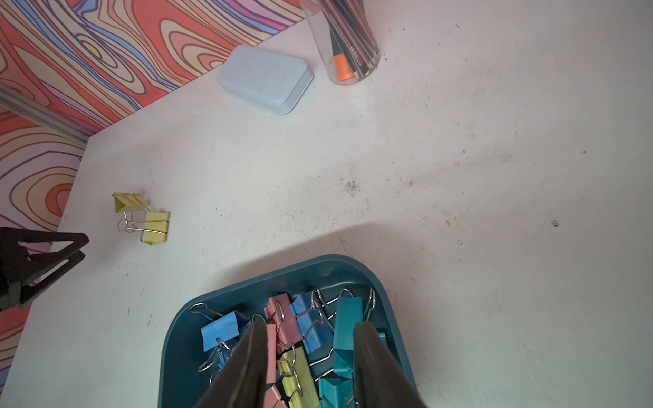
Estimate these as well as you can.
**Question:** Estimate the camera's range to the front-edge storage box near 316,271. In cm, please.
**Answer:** The camera is 23.6 cm from the front-edge storage box near 316,271.

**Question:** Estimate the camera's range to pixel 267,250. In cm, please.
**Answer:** The camera is 31.5 cm from pixel 267,250.

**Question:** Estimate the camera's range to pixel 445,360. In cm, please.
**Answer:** The camera is 21.6 cm from pixel 445,360.

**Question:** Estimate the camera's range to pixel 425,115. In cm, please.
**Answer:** The camera is 30.9 cm from pixel 425,115.

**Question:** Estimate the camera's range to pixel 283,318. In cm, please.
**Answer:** The camera is 25.2 cm from pixel 283,318.

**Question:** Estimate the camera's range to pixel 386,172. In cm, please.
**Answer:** The camera is 29.9 cm from pixel 386,172.

